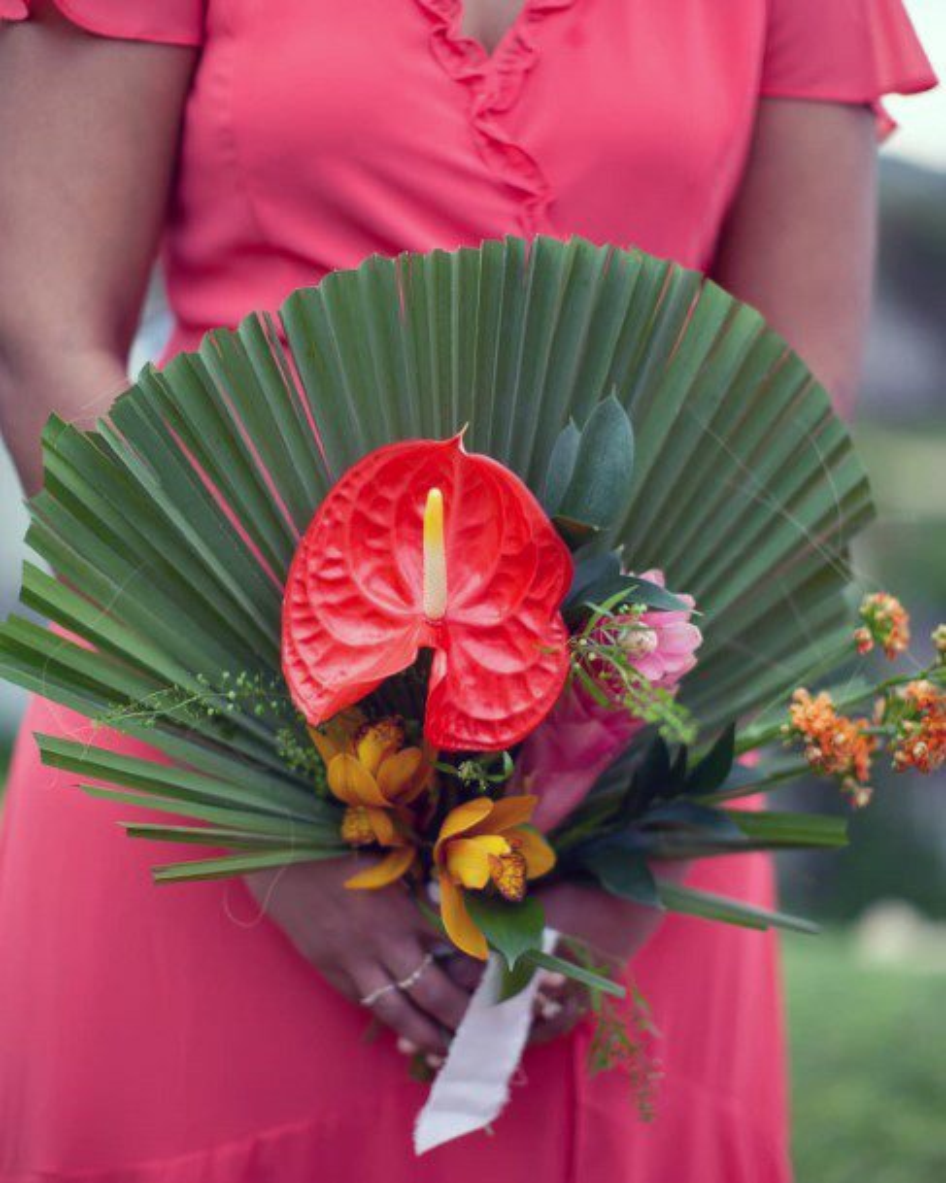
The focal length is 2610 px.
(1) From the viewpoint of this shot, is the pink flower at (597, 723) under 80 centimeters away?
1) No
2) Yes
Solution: 1) No
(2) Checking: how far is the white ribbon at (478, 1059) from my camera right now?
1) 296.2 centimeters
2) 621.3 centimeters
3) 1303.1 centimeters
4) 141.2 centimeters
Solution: 4) 141.2 centimeters
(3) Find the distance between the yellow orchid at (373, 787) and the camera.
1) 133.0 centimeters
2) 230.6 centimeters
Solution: 1) 133.0 centimeters
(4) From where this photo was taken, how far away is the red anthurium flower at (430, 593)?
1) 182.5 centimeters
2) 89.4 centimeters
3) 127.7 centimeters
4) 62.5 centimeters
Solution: 3) 127.7 centimeters
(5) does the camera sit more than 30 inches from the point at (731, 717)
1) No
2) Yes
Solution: 2) Yes
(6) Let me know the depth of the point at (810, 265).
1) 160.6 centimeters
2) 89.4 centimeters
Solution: 1) 160.6 centimeters
